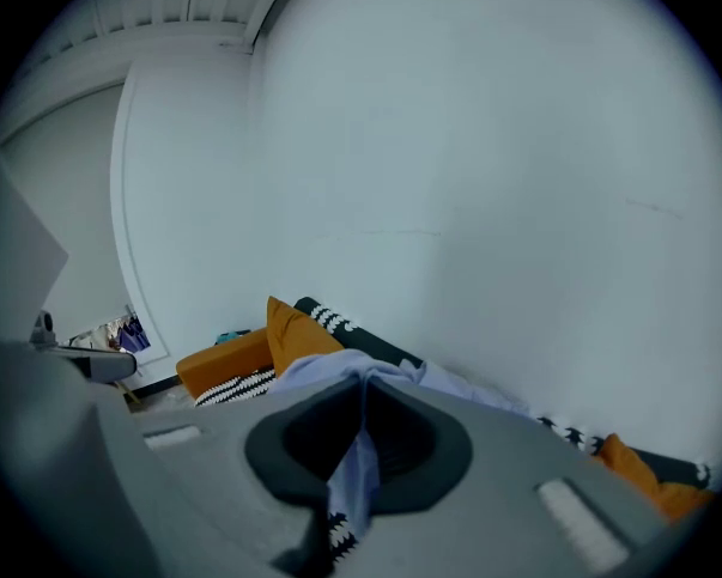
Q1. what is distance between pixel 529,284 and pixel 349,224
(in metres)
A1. 0.44 metres.

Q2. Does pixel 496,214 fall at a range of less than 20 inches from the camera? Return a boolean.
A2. True

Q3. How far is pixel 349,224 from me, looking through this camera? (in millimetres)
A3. 489 millimetres.

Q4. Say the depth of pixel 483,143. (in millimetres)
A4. 193 millimetres.

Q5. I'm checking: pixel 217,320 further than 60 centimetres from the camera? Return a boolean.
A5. True

